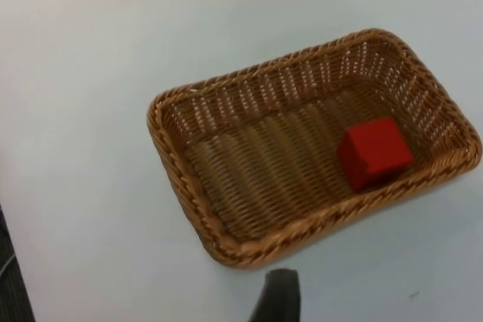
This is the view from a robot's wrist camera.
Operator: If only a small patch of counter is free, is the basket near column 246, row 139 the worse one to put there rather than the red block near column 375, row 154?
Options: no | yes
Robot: yes
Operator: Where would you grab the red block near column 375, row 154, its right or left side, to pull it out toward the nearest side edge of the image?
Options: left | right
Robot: right
